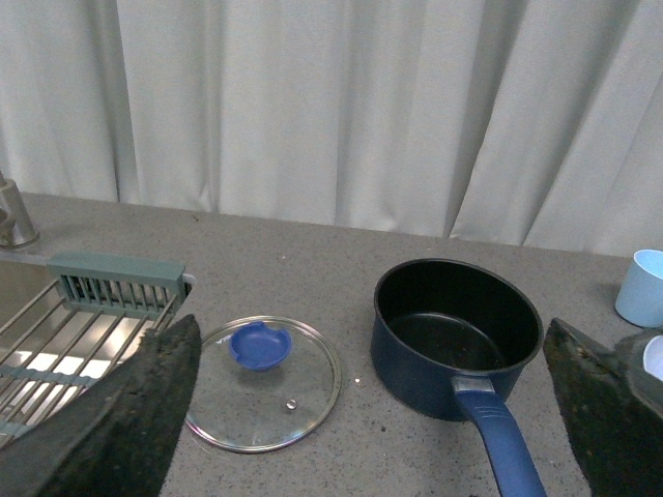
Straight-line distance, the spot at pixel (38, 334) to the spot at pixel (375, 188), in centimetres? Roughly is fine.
That's roughly 53 cm.
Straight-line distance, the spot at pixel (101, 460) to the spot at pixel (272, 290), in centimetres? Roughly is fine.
That's roughly 50 cm.
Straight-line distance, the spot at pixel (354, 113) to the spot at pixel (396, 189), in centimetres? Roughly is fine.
That's roughly 14 cm.
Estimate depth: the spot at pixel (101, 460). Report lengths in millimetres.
The depth is 63 mm.
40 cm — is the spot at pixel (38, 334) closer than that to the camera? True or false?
False.
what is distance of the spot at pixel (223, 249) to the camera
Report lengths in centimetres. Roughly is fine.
The spot at pixel (223, 249) sits about 64 cm away.
